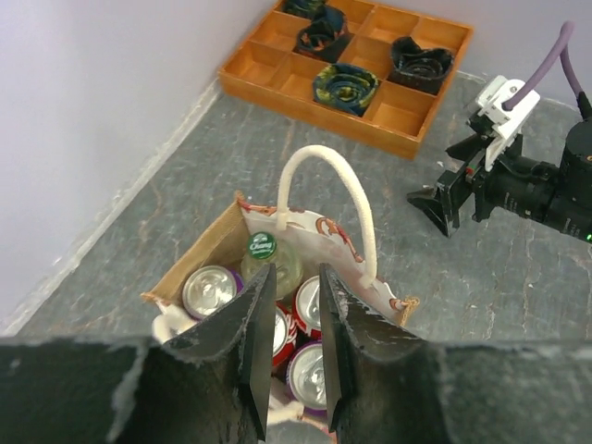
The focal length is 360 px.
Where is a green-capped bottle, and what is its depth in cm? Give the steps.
Position in the image: (265, 249)
Edge pixels: (247, 251), (301, 281)
Size in pixels = √((301 − 247)² + (281 − 251)²) = 62 px
True size ≈ 5.8 cm
Distance from the camera = focal length × true size / size in pixels = 360 × 5.8 / 62 = 33.7 cm
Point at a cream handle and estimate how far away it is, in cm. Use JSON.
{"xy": [321, 152], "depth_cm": 26.1}
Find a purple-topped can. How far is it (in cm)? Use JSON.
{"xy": [305, 375], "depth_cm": 32.0}
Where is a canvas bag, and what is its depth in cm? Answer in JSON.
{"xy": [317, 236], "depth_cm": 36.1}
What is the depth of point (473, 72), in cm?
63.2
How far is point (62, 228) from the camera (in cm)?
47.6
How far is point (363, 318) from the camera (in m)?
0.088
